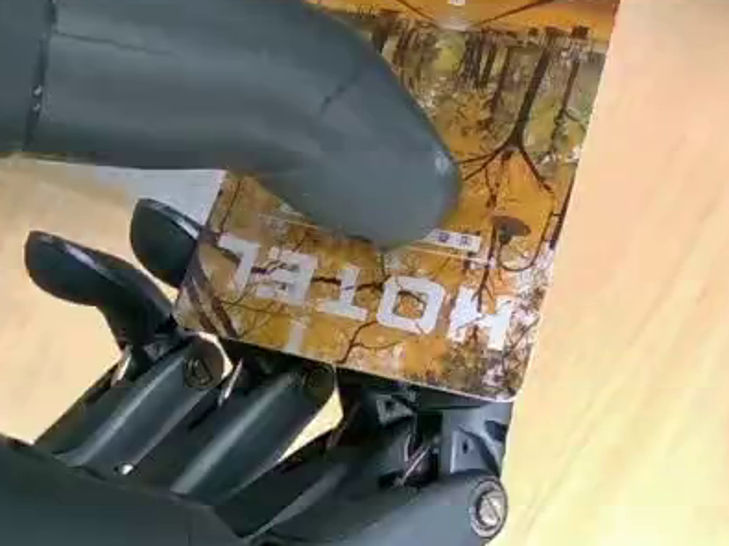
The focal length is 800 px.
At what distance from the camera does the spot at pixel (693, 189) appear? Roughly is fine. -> 29 centimeters
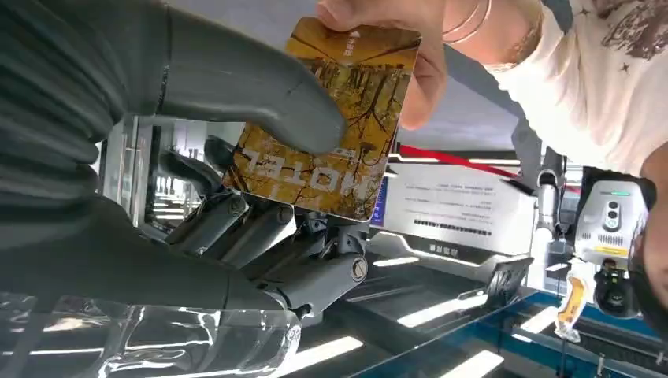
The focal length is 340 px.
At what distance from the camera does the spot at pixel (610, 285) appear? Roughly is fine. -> 160 centimeters
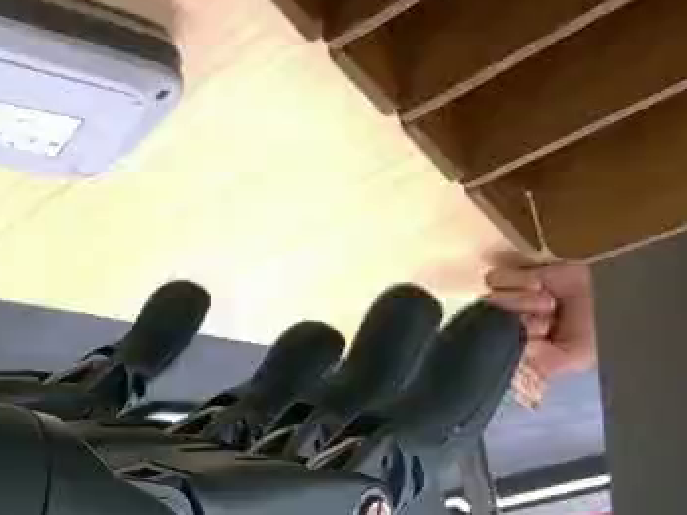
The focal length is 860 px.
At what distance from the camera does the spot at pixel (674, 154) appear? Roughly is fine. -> 20 centimeters
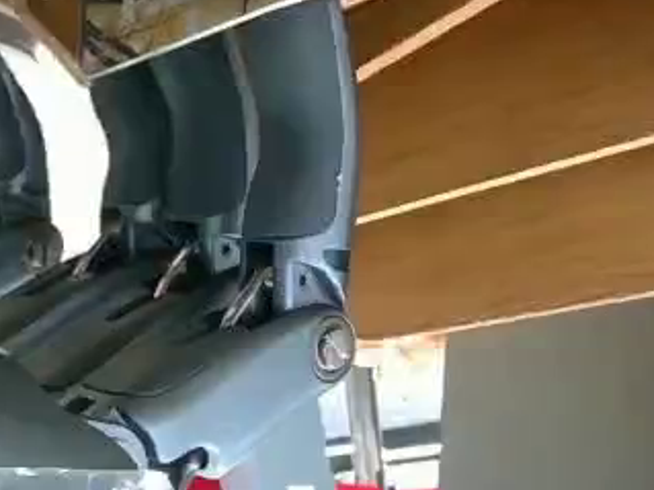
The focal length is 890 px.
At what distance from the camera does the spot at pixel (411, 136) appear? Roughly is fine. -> 18 centimeters
